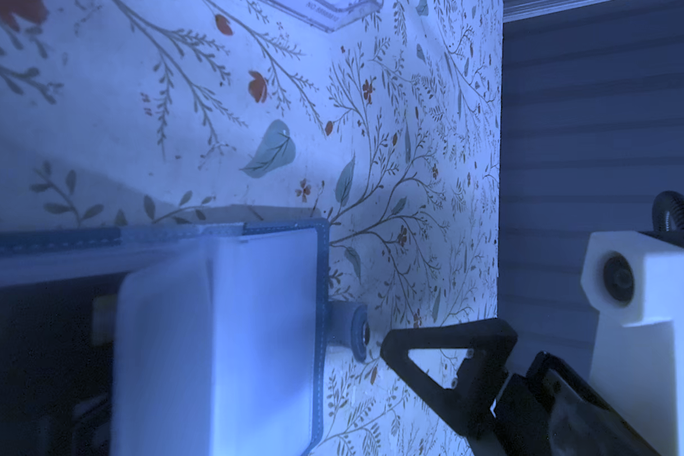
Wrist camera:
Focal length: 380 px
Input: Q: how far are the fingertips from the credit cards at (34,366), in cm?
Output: about 7.3 cm
